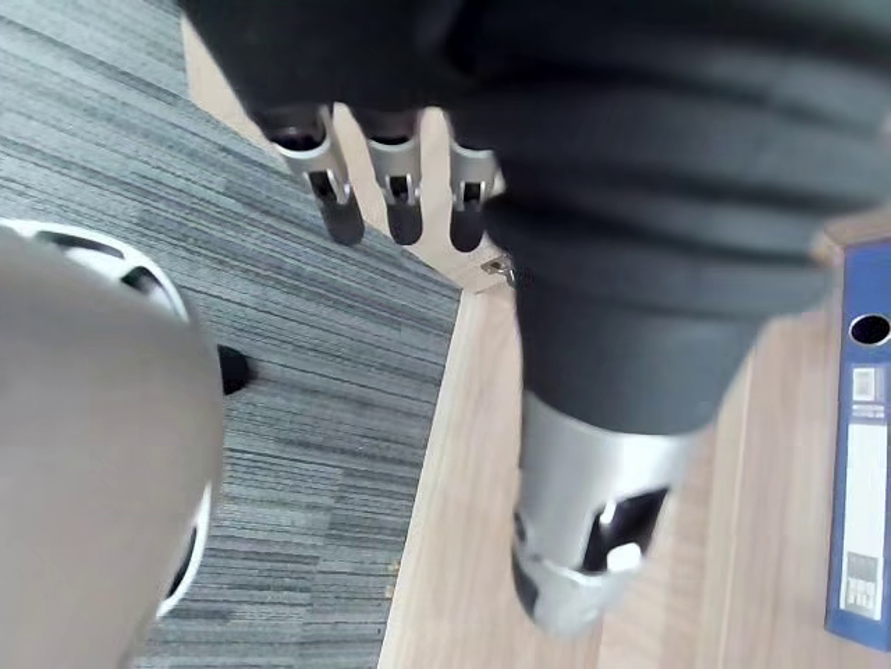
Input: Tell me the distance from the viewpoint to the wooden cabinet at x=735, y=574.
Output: 249 millimetres
